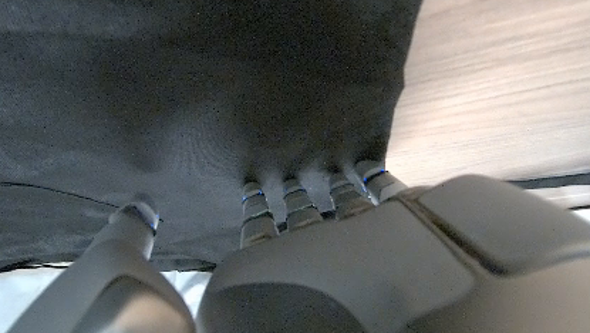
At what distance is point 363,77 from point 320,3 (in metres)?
0.03

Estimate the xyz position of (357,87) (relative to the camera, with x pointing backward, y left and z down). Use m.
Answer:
(-0.106, -0.020, -0.024)

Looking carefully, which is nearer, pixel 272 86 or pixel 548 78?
pixel 272 86

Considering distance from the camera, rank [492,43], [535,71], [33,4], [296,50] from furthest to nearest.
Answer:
[535,71] > [492,43] > [296,50] > [33,4]

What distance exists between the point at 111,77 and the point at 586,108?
8.02 inches

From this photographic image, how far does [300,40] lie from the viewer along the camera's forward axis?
0.273ft

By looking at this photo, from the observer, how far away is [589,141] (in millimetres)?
209

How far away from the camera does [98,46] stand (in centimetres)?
7.3

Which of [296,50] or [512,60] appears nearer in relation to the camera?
[296,50]

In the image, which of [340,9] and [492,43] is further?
[492,43]

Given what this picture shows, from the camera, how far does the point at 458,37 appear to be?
102 millimetres

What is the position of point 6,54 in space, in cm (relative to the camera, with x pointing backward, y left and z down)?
(-7.1, 7.5, -2.7)

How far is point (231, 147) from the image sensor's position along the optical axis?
12.8cm

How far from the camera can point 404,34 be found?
0.305ft

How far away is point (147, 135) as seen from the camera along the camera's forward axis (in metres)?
0.11

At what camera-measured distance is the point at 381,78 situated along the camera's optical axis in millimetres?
106

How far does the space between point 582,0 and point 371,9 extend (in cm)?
6.4

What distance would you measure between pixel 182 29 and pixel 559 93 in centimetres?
15.5

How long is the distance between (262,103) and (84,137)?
0.07 m

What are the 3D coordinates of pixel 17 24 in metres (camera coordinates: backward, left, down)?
(-0.065, 0.066, -0.031)

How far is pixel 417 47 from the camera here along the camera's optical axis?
101mm

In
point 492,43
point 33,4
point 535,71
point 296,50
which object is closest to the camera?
point 33,4

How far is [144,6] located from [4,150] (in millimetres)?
96
